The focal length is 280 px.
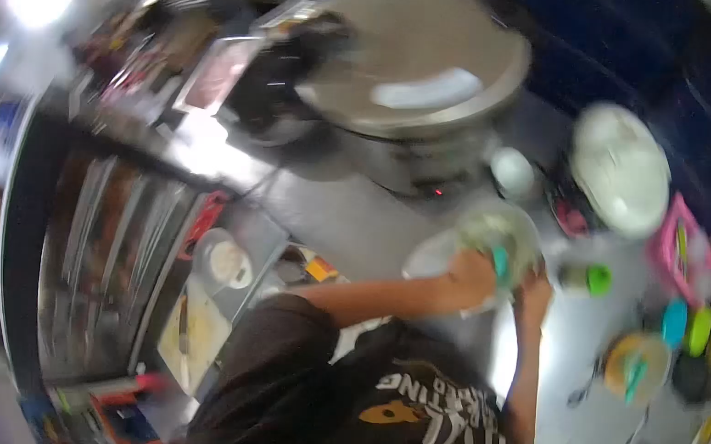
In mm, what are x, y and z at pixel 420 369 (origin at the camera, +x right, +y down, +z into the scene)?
(86, 193, 328)

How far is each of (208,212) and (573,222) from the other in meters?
0.92

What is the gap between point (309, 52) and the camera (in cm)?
36.8

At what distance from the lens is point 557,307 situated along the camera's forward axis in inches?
20.54

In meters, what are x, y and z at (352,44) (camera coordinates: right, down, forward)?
(-0.003, -0.276, 0.377)

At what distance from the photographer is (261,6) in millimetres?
958

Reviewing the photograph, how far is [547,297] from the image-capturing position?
38.4 centimetres

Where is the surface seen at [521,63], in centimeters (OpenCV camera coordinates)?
(23.1, -22.5, 30.0)

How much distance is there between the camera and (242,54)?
0.78 m

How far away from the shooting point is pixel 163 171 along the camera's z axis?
637 millimetres

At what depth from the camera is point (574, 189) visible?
40.0 cm

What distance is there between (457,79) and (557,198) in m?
0.38

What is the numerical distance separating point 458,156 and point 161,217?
0.76 metres

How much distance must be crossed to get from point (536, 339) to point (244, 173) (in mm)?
843

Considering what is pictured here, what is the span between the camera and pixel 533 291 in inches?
15.36

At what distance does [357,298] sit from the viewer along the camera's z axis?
35.3cm
